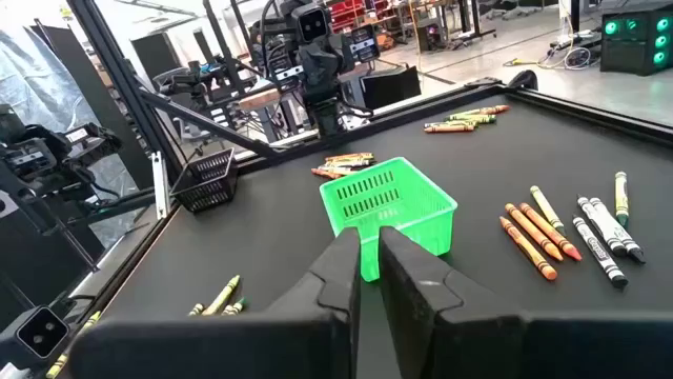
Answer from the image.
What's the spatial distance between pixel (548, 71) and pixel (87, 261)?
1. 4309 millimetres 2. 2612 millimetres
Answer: 1
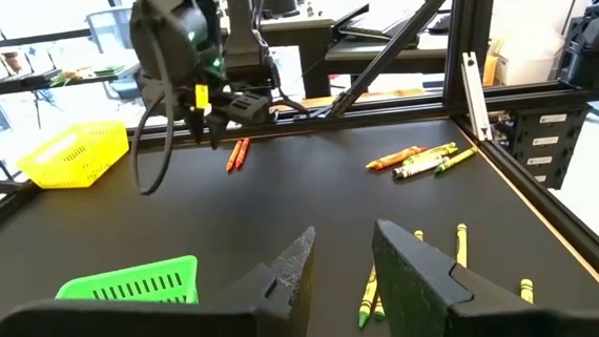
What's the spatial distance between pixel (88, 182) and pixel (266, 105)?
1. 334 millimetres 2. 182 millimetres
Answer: 1
